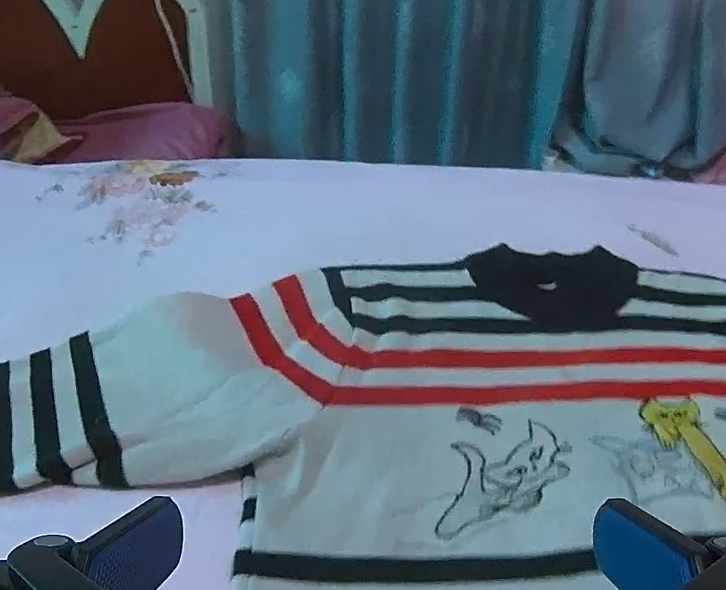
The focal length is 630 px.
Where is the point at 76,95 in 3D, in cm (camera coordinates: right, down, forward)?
(-84.2, -60.2, 165.0)

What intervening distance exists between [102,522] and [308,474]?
0.411 ft

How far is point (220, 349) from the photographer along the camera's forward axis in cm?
42.9

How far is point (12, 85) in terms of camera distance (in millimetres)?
1616

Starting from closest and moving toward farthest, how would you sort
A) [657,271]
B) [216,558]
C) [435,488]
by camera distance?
[216,558] → [435,488] → [657,271]

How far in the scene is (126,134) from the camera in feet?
5.148

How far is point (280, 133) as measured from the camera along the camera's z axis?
5.504 feet

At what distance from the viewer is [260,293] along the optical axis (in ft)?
1.613

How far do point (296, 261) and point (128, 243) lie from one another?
6.67 inches

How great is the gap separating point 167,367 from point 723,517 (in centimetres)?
37.0

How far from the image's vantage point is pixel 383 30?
1.528 m

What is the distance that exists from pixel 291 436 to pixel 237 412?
0.040 metres

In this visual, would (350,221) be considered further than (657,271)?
Yes

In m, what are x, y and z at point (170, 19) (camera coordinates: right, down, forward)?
(-0.528, -0.760, 1.547)

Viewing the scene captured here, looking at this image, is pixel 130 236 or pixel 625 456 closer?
pixel 625 456

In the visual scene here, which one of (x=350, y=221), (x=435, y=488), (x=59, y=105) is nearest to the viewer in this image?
(x=435, y=488)

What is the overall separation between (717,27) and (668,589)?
167.5 cm

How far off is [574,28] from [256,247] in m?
1.235

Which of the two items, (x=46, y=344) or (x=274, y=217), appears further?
(x=274, y=217)

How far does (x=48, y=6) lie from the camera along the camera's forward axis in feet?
4.938

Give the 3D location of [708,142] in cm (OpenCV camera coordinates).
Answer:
(91.8, -43.0, 146.8)

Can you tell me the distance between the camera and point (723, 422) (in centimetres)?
37.4

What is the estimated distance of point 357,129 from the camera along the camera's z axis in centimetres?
166.3
